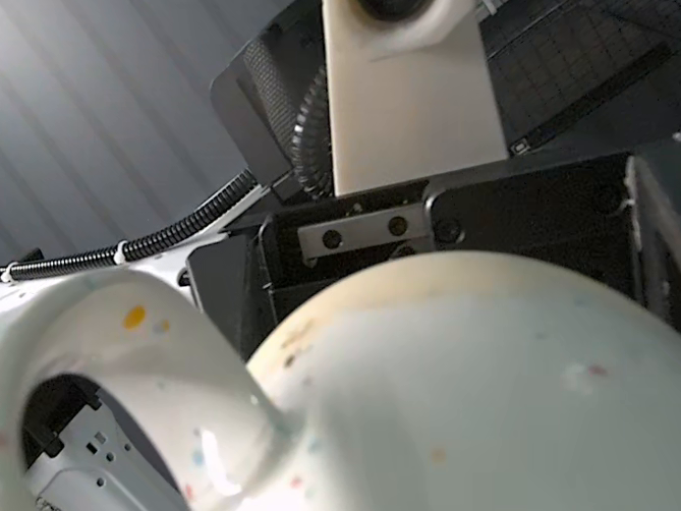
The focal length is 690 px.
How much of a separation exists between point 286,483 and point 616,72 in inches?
21.02

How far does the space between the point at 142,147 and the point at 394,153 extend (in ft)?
1.838

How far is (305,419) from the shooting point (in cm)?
9.1

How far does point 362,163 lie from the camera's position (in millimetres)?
212

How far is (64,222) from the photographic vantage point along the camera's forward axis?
733mm

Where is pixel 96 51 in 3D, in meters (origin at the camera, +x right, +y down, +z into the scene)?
(-0.260, -0.202, 0.686)

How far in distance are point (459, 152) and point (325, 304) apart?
0.373 feet

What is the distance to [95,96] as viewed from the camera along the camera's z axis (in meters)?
0.698

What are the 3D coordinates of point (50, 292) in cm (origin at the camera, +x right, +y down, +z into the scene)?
(-3.1, 0.4, 6.9)

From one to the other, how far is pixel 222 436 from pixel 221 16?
654 millimetres

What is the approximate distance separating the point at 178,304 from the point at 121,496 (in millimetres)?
429

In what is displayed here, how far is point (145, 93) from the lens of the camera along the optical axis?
699 mm

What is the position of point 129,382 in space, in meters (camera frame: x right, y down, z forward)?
(-0.027, 0.015, 0.083)

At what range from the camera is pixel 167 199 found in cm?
72.8

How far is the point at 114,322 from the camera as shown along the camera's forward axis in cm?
7.7

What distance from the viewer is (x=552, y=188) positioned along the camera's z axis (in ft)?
0.647

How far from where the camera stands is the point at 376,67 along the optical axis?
7.49 inches
